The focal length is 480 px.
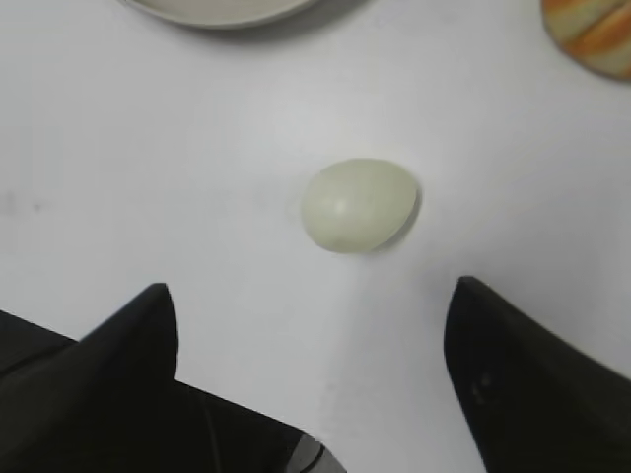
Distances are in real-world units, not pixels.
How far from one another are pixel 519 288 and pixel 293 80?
0.505 ft

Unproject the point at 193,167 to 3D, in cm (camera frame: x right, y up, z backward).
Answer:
(-7.2, 3.0, -28.3)

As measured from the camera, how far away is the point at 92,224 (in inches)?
12.32

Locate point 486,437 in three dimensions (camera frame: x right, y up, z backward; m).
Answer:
(0.035, -0.045, -0.100)

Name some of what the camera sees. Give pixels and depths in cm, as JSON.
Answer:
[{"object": "egg", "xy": [357, 205], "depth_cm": 23.3}]

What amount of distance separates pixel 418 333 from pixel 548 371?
0.18m

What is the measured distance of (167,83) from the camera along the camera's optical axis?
281 millimetres

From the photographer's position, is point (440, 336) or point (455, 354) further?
point (440, 336)

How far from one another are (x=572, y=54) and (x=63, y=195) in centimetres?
29.9

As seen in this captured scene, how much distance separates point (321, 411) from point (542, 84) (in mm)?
206

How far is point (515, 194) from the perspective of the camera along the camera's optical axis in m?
0.23

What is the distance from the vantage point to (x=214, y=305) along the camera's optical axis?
29.0 centimetres

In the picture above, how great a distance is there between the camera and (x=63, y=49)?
0.990 ft

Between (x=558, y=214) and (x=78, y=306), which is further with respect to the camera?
(x=78, y=306)

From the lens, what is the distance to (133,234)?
0.998ft

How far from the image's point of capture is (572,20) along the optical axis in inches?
7.54

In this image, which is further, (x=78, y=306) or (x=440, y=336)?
(x=78, y=306)

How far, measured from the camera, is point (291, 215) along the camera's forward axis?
267 mm
